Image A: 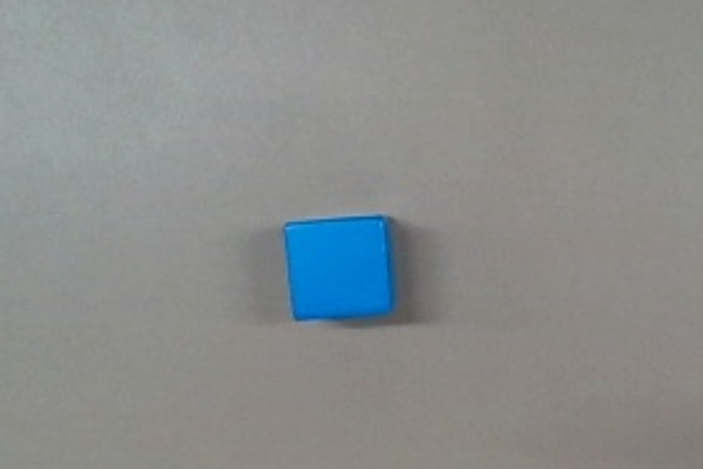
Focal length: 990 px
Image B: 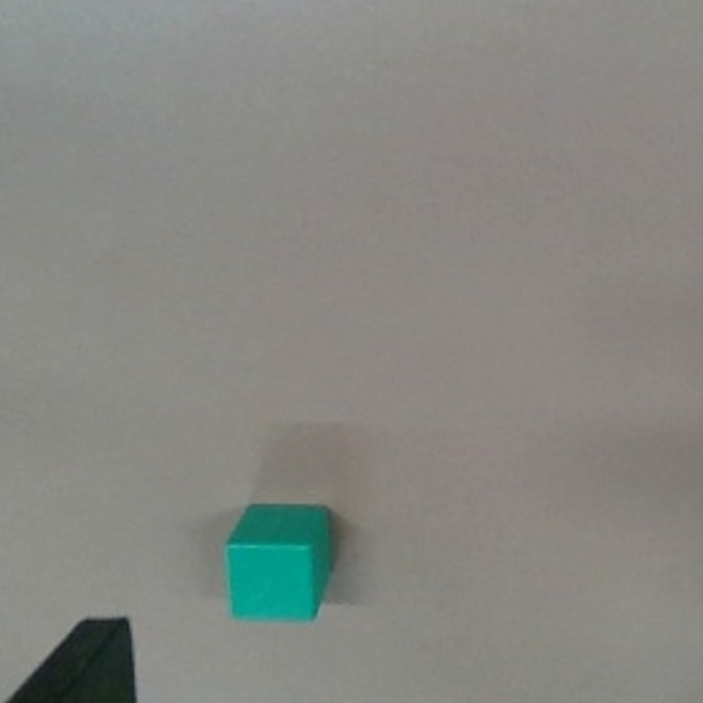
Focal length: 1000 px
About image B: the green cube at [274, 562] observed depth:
0.56 metres
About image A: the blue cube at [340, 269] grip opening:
0.06 metres
